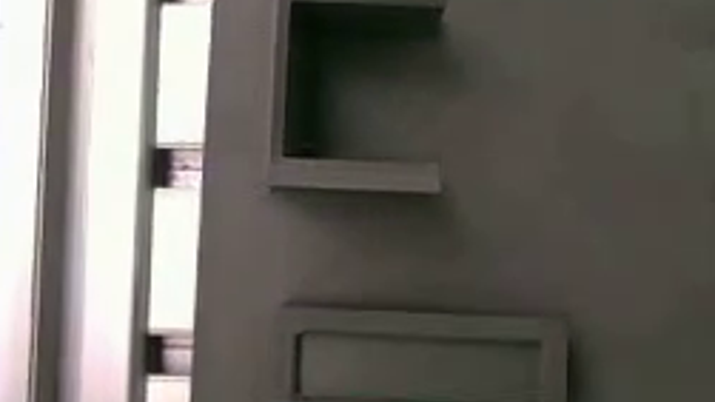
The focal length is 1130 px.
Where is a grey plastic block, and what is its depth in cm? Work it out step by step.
Pixel: (340, 357)
Edges: (281, 355), (566, 360)
Size in pixels = √((566 - 281)² + (360 - 355)²) = 285 px
Actual size ≈ 5.6 cm
Distance from the camera = focal length · actual size / size in pixels = 1130 · 5.6 / 285 = 22.2 cm
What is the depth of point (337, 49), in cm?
23.9
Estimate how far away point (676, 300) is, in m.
0.23
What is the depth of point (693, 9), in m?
0.24
